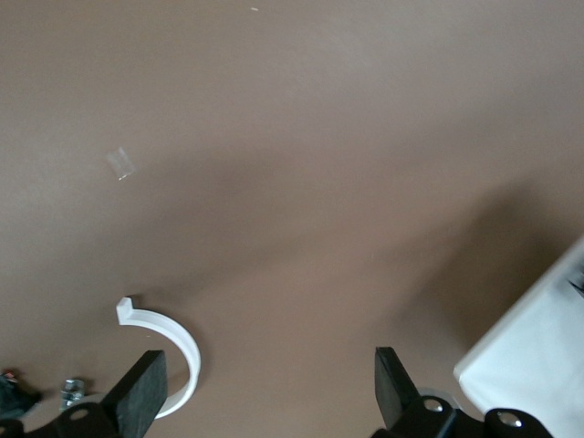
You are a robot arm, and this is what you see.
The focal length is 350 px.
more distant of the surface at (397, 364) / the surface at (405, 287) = The surface at (405, 287).
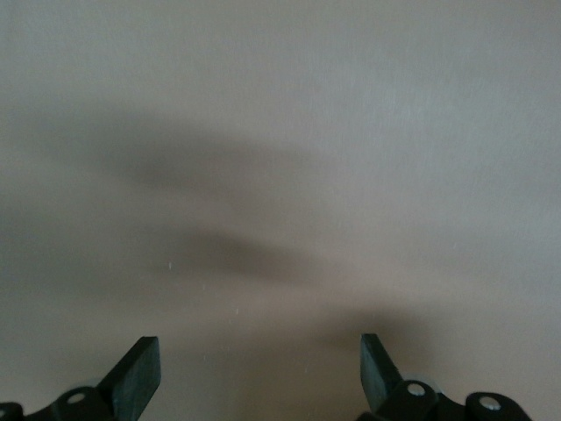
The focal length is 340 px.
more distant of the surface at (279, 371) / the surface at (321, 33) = The surface at (279, 371).
